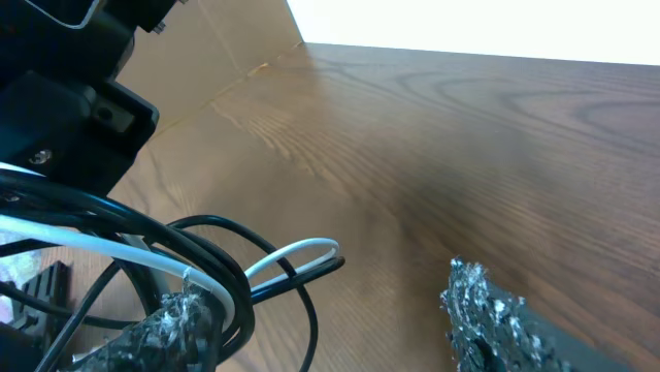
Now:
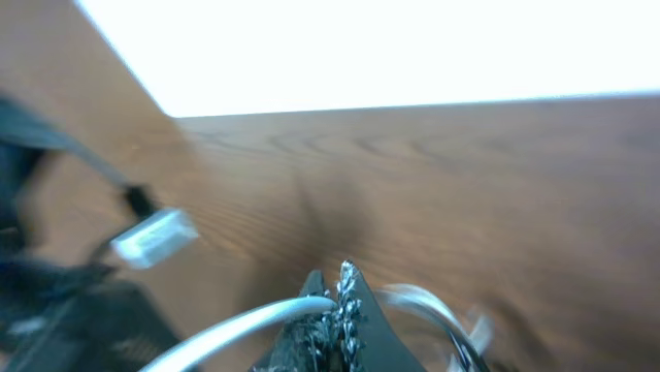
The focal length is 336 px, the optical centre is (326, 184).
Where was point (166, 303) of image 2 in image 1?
[260, 212]
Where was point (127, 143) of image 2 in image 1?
[262, 61]
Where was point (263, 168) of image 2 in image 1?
[381, 106]
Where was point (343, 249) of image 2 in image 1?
[447, 210]
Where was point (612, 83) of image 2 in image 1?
out of view
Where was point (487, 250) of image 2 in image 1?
[651, 266]
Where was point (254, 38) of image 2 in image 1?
out of view
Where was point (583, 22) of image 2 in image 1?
out of view
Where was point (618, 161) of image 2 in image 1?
out of view
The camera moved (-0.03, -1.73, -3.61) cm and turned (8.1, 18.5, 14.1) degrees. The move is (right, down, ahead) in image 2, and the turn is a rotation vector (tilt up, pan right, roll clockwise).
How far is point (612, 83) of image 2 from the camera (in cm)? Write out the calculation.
In image 1: out of view, so can't triangulate
Depth ≈ 40.5 cm
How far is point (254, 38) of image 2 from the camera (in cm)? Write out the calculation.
In image 1: out of view, so can't triangulate
Depth ≈ 63.0 cm
